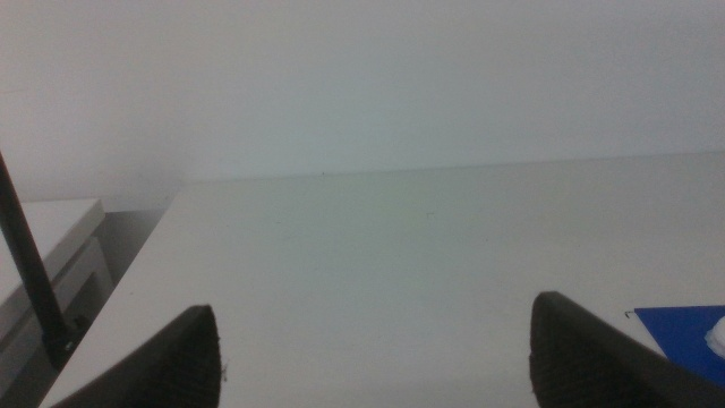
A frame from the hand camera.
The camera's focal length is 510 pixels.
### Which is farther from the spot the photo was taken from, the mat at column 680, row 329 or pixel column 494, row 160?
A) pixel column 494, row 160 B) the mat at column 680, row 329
A) pixel column 494, row 160

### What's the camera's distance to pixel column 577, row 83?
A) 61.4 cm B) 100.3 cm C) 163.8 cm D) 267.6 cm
A) 61.4 cm

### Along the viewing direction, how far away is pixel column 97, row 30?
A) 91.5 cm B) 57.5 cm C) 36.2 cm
B) 57.5 cm

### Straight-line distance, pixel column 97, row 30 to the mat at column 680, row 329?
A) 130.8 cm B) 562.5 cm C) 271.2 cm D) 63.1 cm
D) 63.1 cm

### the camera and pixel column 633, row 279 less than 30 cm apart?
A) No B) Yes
A) No

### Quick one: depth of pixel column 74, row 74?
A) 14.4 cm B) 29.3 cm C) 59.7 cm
C) 59.7 cm

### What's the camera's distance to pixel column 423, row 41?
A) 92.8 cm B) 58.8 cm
B) 58.8 cm

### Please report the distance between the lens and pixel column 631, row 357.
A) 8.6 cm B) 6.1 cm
A) 8.6 cm

